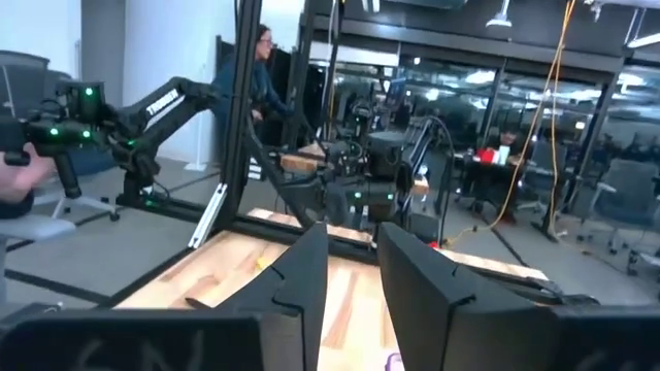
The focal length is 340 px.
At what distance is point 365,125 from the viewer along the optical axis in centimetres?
55.3

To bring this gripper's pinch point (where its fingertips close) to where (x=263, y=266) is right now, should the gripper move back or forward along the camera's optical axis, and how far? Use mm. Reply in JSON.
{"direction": "forward", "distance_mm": 510}

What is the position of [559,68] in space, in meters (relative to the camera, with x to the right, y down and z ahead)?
(2.697, -1.352, 3.881)

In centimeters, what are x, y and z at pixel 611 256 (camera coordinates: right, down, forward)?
(280.4, 71.7, 329.5)

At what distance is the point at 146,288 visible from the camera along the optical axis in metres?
0.51

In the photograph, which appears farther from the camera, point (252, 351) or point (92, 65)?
point (92, 65)

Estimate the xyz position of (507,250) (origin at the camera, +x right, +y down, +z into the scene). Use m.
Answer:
(1.664, 0.622, 3.098)

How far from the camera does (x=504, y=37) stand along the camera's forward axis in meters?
3.92

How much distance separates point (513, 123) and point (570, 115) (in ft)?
2.14

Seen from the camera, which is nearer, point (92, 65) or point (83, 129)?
point (83, 129)

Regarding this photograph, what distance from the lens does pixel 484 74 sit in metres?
4.03

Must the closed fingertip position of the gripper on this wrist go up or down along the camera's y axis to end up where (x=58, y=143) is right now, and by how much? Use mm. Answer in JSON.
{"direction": "up", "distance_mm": 97}

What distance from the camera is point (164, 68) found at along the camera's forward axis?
3939mm

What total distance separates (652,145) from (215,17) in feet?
17.03

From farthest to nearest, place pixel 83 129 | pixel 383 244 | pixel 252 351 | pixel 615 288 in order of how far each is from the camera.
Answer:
pixel 615 288
pixel 83 129
pixel 383 244
pixel 252 351

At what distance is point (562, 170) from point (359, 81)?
104.63 inches

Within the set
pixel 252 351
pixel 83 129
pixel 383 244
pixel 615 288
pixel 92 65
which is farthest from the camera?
pixel 92 65

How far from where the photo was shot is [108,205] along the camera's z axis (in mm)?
2513

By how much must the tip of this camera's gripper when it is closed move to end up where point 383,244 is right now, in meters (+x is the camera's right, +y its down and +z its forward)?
(0.006, -0.001, -0.010)

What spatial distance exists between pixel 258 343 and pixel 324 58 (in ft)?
13.24

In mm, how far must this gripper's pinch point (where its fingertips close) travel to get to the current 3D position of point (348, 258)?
612

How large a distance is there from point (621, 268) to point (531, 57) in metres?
2.46

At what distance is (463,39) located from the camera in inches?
156.69

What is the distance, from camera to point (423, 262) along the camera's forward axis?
0.08m

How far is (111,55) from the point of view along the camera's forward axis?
12.530 ft

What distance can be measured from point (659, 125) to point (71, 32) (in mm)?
6417

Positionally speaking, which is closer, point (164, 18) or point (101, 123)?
point (101, 123)
